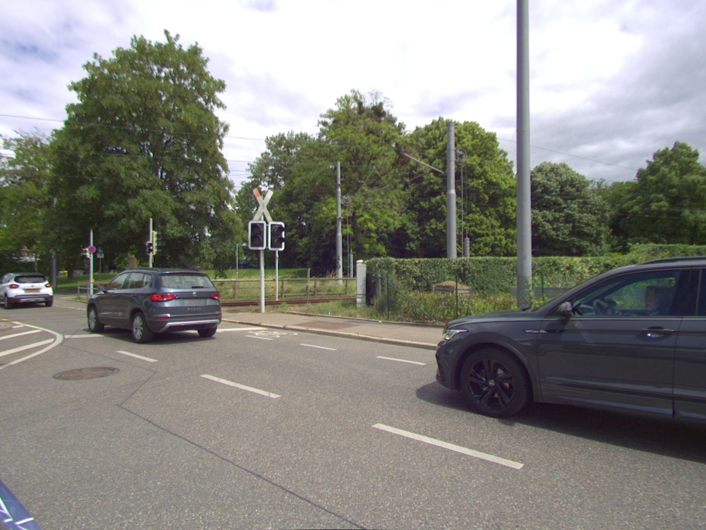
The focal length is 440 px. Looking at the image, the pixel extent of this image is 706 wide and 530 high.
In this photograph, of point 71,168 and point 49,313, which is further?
point 71,168

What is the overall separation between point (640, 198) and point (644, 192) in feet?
5.60

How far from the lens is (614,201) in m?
71.4

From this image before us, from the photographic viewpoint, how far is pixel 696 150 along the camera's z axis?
62.8m

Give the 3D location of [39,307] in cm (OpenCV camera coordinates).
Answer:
(-1460, 194, 1998)

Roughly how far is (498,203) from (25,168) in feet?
155

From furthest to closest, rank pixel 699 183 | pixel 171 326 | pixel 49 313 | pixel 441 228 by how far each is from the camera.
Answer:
pixel 699 183
pixel 441 228
pixel 49 313
pixel 171 326

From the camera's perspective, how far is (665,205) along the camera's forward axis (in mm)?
59712

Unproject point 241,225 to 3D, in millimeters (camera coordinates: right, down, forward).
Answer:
(-8144, -2827, 31853)

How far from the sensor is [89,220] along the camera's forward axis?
3606cm

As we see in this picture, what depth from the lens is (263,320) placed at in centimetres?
1350

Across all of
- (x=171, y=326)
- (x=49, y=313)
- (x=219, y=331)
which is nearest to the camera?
(x=171, y=326)

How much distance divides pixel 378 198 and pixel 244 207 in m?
45.8

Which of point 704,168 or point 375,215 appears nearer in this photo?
point 375,215

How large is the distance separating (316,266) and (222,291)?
35863 millimetres

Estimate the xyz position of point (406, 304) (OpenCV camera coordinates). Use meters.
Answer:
(1.53, 1.11, 12.67)

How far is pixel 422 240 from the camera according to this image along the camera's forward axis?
136ft

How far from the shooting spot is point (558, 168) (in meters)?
61.3

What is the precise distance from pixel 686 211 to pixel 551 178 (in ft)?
55.1

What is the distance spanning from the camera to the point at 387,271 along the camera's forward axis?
528 inches

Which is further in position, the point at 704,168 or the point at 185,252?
the point at 704,168

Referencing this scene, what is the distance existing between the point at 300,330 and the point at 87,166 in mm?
25864

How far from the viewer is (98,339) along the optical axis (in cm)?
965
